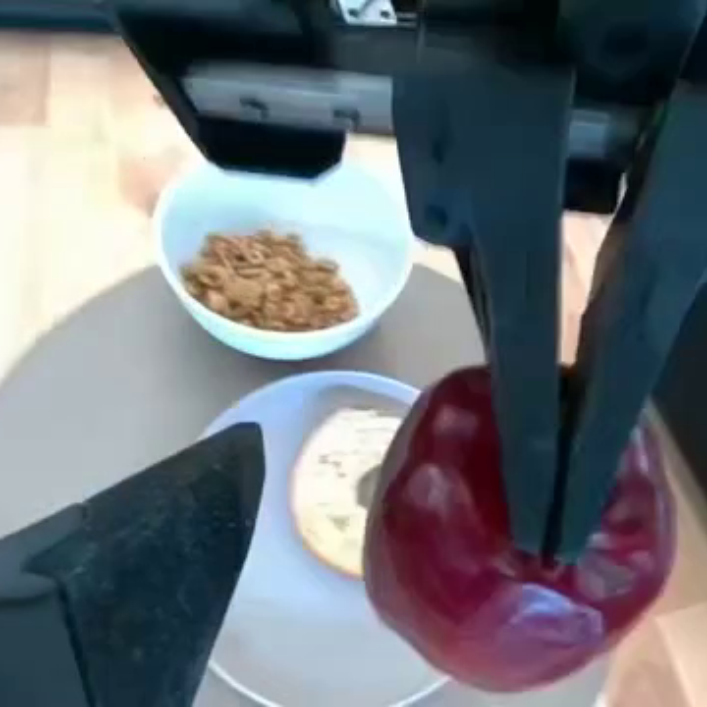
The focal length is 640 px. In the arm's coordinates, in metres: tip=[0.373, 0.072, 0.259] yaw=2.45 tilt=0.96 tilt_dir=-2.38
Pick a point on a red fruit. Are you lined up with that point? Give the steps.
Red fruit: pixel (452, 541)
Going straight down, the gripper lands at: (489, 463)
Offset right in the picture: about -0.004 m
Offset up in the picture: about -0.008 m
Picture right, in the arm's axes = (cos(yaw), sin(yaw)) = (cos(2.45), sin(2.45)) = (-0.770, 0.638)
Picture up, in the arm's axes = (-sin(yaw), cos(yaw)) = (-0.638, -0.770)
Move = offset right * picture right + offset up * picture up = -0.004 * (-0.770, 0.638) + (-0.008) * (-0.638, -0.770) = (0.008, 0.004) m
Goal = tip + move = (0.373, 0.072) + (0.008, 0.004) = (0.381, 0.076) m
Length of the move = sqrt(0.008^2 + 0.004^2) = 0.009 m
Lined up (within 0.02 m)? 0.009 < 0.02, so yes
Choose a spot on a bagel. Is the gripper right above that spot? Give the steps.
Bagel: pixel (334, 482)
Going straight down, the gripper lands at: (489, 463)
Offset right in the picture: about -0.023 m
Offset up in the picture: about 0.097 m (measured in the arm's xy plane; from this camera angle, the point appears below the landing spot)
Picture right, in the arm's axes = (cos(yaw), sin(yaw)) = (cos(2.45), sin(2.45)) = (-0.770, 0.638)
Picture up, in the arm's axes = (-sin(yaw), cos(yaw)) = (-0.638, -0.770)
Move = offset right * picture right + offset up * picture up = -0.023 * (-0.770, 0.638) + 0.097 * (-0.638, -0.770) = (-0.044, -0.089) m
Goal = tip + move = (0.373, 0.072) + (-0.044, -0.089) = (0.329, -0.017) m
Length of the move = sqrt((-0.044)^2 + (-0.089)^2) = 0.099 m
Lined up (within 0.02 m)? 0.099 >= 0.02, so no
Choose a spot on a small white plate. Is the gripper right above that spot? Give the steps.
Small white plate: pixel (262, 629)
Going straight down, the gripper lands at: (489, 463)
Offset right in the picture: about -0.053 m
Offset up in the picture: about 0.021 m (measured in the arm's xy plane; from this camera angle, the point appears below the landing spot)
Picture right, in the arm's axes = (cos(yaw), sin(yaw)) = (cos(2.45), sin(2.45)) = (-0.770, 0.638)
Picture up, in the arm's axes = (-sin(yaw), cos(yaw)) = (-0.638, -0.770)
Move = offset right * picture right + offset up * picture up = -0.053 * (-0.770, 0.638) + 0.021 * (-0.638, -0.770) = (0.027, -0.050) m
Goal = tip + move = (0.373, 0.072) + (0.027, -0.050) = (0.400, 0.022) m
Length of the move = sqrt(0.027^2 + (-0.050)^2) = 0.057 m
Lined up (within 0.02 m)? 0.057 >= 0.02, so no
